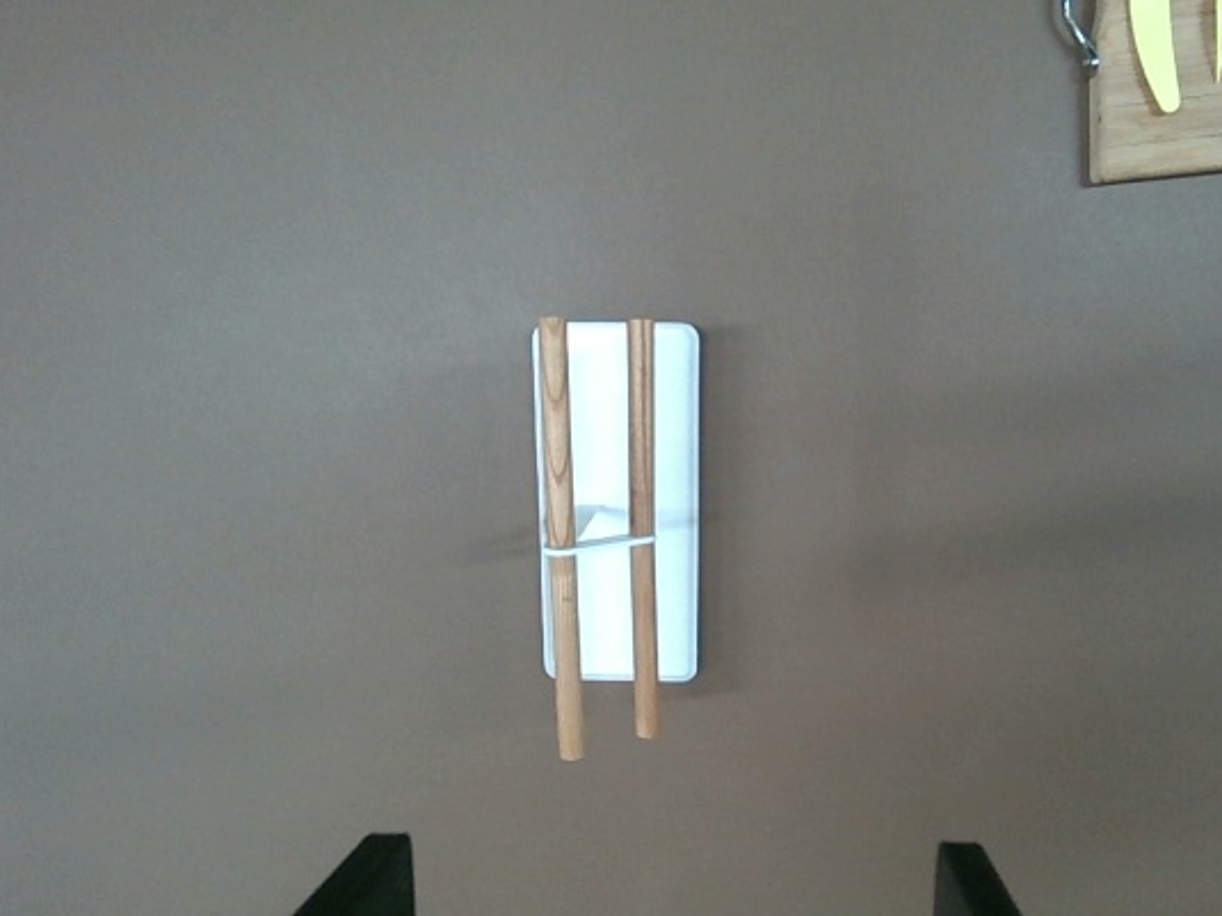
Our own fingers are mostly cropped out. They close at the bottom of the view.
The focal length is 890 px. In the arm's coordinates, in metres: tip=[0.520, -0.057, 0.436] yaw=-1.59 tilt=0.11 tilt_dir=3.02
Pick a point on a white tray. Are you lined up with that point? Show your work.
White tray: at (681, 489)
Spot straight below the gripper: (723, 523)
Error right in the image ~ -0.026 m
Error up in the image ~ 0.023 m
Image right, in the arm's axes = (cos(yaw), sin(yaw)) = (cos(-1.59), sin(-1.59)) = (-0.019, -1.000)
Image up, in the arm's axes = (-sin(yaw), cos(yaw)) = (1.000, -0.019)
Move = error right * image right + error up * image up = -0.026 * (-0.019, -1.000) + 0.023 * (1.000, -0.019) = (0.023, 0.026) m
Target = tip + move = (0.520, -0.057) + (0.023, 0.026) = (0.543, -0.031) m
Distance to move = sqrt(0.023**2 + 0.026**2) = 0.035 m
Lined up (within 0.02 m)? 0.035 >= 0.02, so no
